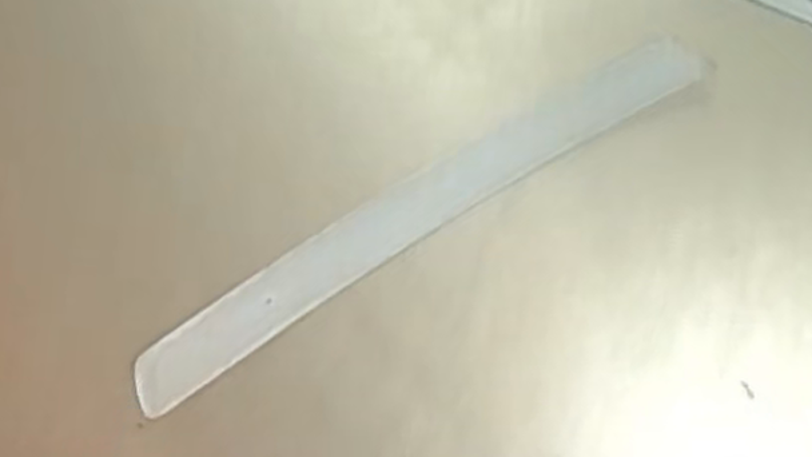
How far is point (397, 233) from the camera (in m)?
0.284
